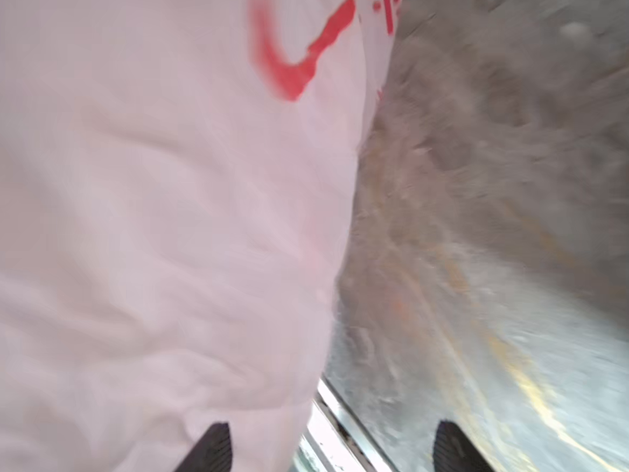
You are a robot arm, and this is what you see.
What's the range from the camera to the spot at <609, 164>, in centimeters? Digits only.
15
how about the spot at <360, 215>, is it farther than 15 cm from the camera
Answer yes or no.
yes
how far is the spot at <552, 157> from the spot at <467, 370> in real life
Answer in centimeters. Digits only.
11
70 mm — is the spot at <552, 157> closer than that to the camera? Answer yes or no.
no
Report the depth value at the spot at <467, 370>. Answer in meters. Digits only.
0.19
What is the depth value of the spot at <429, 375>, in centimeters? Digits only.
21
